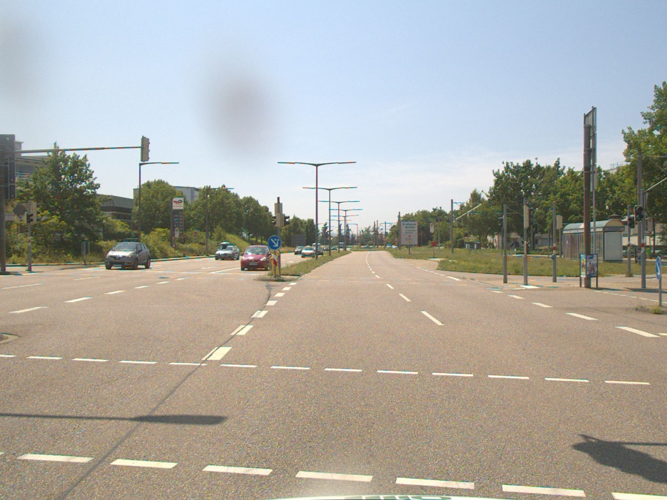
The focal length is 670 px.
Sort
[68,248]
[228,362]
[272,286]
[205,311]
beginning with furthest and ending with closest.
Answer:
[68,248]
[272,286]
[205,311]
[228,362]

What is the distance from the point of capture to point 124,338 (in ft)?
37.4

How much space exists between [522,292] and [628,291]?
12.2 feet

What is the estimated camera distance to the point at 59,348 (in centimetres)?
1019

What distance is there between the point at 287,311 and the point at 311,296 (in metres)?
4.46

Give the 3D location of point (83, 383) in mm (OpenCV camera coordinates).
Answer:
(-2791, 1427, 7661)

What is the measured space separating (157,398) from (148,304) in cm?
1110

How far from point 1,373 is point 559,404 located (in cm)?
654

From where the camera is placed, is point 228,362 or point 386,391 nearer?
point 386,391

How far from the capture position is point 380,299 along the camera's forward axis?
1992cm

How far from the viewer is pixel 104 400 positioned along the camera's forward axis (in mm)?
6762

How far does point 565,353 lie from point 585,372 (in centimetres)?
153

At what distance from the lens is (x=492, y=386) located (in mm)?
7551

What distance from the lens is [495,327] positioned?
13.0m

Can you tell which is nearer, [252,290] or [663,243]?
[252,290]

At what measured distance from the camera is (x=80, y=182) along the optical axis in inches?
2392

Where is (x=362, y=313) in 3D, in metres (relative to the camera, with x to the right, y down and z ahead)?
(0.67, 1.41, 15.55)

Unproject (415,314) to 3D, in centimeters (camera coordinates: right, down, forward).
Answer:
(188, 142, 1536)

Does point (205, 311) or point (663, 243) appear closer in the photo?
point (205, 311)

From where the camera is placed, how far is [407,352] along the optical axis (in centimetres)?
983

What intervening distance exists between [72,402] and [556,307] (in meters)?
13.8

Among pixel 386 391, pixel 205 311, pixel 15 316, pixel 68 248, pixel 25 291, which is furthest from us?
pixel 68 248

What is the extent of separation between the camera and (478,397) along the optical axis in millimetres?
6841
